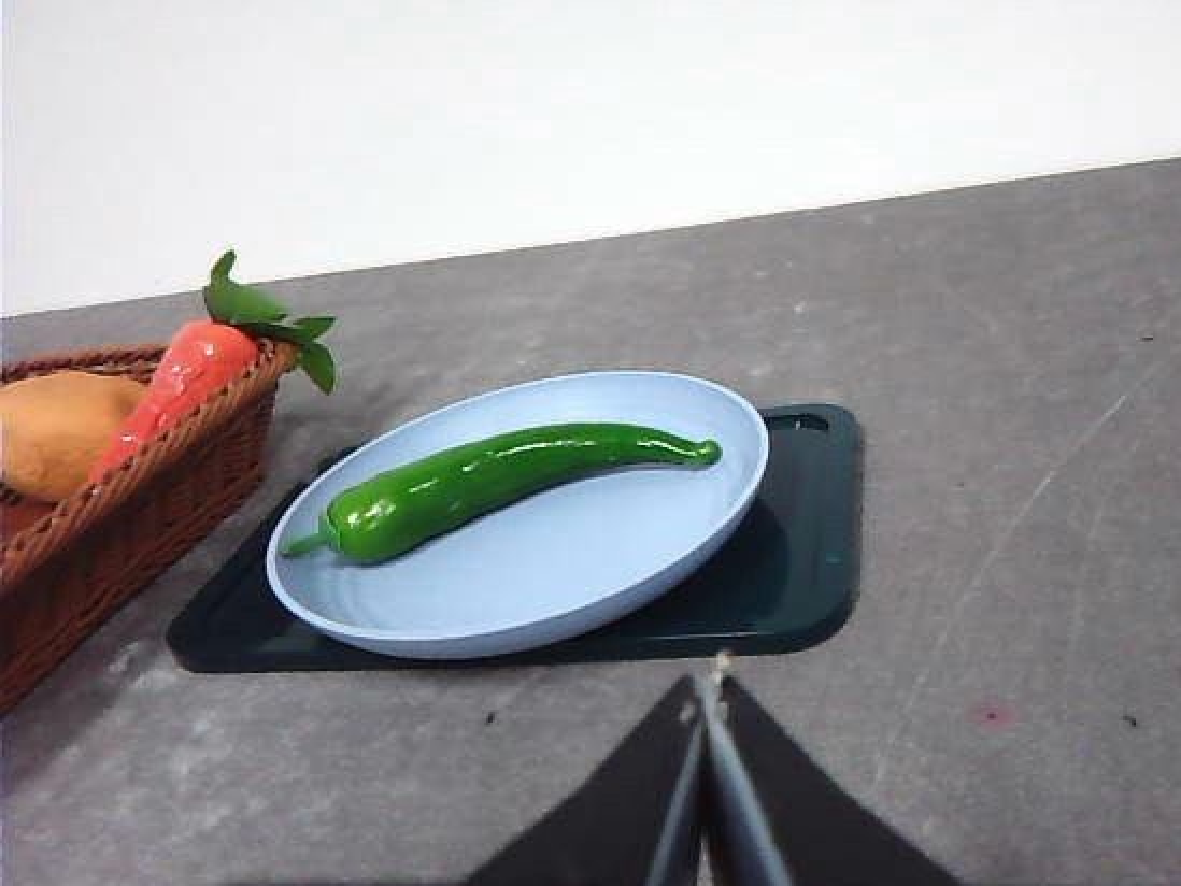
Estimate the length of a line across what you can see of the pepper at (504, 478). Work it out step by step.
Actual span ≈ 16.0 cm
Endpoints: (281, 545), (664, 431)
Span in pixels = √((664 - 281)² + (545 - 431)²) = 400 px
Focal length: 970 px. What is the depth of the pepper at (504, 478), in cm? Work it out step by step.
Depth = focal length × actual span / span in pixels = 970 × 16.0 / 400 = 38.8 cm
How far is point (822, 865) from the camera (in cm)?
8.2
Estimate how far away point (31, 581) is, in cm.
35.3
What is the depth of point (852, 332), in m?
0.53
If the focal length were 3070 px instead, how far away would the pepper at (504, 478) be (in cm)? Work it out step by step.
Depth = focal length × actual span / span in pixels = 3070 × 16.0 / 400 = 122.8 cm
